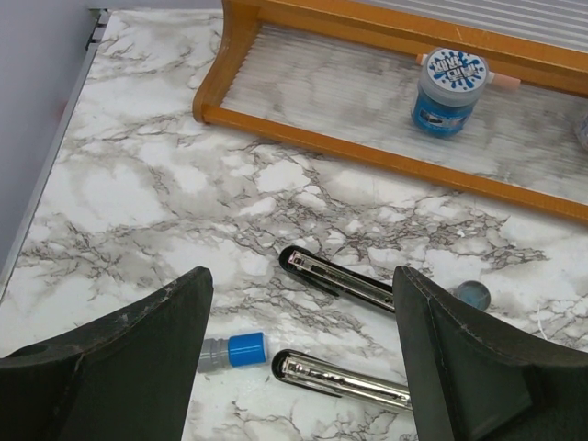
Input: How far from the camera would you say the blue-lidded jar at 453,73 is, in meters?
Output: 0.394 m
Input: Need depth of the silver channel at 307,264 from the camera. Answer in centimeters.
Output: 37.7 cm
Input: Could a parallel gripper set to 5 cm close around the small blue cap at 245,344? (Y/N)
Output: Y
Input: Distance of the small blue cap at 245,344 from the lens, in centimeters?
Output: 35.0 cm
